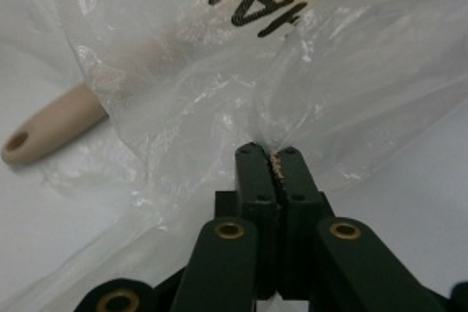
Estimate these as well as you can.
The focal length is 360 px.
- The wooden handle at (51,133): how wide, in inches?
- 0.9 in.
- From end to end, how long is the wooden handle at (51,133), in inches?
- 2.1 in.
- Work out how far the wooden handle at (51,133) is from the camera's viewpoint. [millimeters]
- 179 mm.
